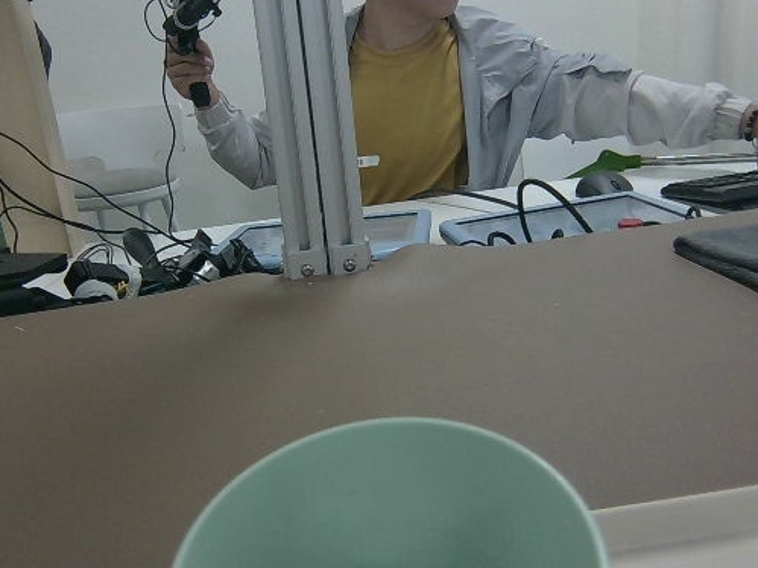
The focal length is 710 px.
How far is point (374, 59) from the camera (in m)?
1.263
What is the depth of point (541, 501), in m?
0.147
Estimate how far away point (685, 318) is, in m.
0.419
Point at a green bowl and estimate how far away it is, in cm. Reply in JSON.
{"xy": [385, 529], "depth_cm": 17.5}
